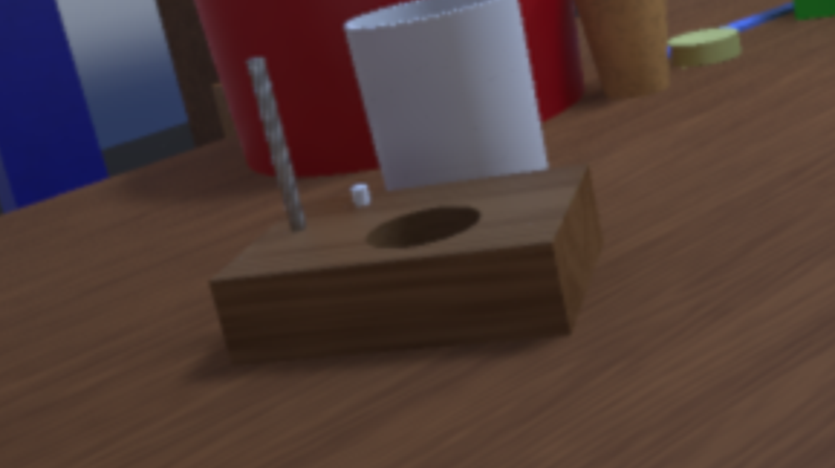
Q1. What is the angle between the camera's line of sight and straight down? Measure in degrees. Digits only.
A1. 73

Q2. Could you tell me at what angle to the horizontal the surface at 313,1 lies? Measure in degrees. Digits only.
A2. 87

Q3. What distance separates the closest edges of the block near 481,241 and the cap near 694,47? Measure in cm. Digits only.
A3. 28.8

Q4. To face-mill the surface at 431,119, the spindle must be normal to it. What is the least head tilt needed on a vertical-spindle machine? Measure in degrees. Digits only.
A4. 89

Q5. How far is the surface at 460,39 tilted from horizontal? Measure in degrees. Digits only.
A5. 89

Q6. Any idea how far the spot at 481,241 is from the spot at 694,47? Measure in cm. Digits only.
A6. 36.3

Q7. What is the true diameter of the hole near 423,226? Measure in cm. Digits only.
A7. 4.0

